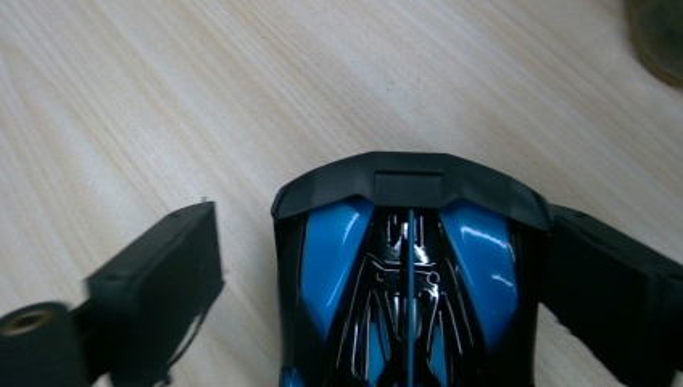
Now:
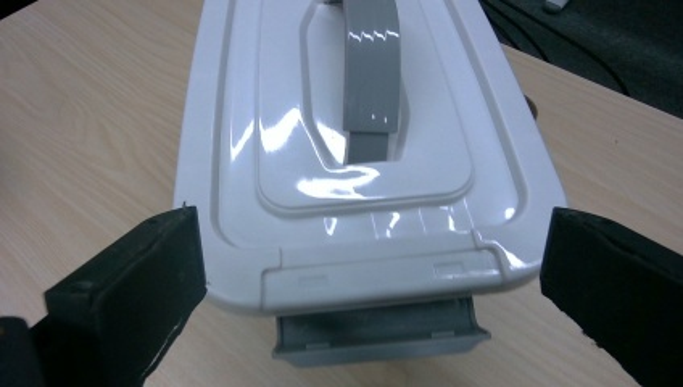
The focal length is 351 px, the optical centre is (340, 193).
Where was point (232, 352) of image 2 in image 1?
[541, 147]
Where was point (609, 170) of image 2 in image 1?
out of view
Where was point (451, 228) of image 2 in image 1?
out of view
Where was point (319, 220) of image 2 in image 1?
out of view
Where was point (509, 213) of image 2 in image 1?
out of view
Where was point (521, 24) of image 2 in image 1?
out of view
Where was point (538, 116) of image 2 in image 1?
out of view
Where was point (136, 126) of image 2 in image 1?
out of view
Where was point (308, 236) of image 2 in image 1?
out of view
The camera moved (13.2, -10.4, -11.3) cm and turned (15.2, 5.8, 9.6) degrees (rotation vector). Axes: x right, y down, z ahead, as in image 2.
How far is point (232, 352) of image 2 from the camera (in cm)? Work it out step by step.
Match in image 1: (541, 147)
Lens distortion: small
With the camera's turn undone = (541, 147) rotated by (-15.2, -5.8, -9.6) degrees = (492, 212)
Parallax in x = 492 − 232 = 260 px
Pixels from centre = 492 − 340 = 152 px
Depth = (focal length × move right − pixels from centre × move ahead) ÷ parallax = (351 × 13.2 − 152 × (-11.3)) ÷ 260 = (4633.2 − (-1717.6)) ÷ 260 = 6350.8 ÷ 260 = 24.4 cm
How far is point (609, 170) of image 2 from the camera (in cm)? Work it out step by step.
Match in image 1: out of view, so can't triangulate
Estimated depth ≈ 31.0 cm
